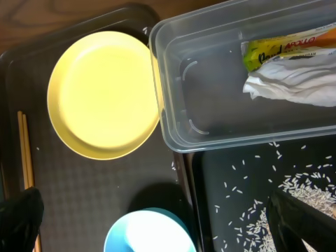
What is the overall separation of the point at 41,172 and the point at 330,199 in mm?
409

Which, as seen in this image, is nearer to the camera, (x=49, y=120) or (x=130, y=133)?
(x=130, y=133)

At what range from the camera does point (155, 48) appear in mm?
232

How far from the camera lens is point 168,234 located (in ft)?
1.04

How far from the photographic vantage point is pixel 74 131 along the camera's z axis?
34.7cm

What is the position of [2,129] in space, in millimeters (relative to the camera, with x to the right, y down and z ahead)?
(-290, 7, 377)

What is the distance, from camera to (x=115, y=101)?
0.34 meters

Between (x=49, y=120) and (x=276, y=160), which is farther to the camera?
(x=49, y=120)

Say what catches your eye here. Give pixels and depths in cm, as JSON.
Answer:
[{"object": "wrapper", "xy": [309, 38], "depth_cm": 26.9}]

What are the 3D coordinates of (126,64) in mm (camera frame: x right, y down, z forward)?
(-62, -91, 335)

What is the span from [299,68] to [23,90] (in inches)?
16.25

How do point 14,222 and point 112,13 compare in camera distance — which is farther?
point 112,13

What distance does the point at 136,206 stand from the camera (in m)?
0.33

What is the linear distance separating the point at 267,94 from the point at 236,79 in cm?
4.4

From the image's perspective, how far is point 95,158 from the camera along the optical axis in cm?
32.4

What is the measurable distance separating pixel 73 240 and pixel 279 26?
16.52 inches

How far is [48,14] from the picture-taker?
0.37 meters

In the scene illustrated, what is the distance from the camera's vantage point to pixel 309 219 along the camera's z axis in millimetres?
74
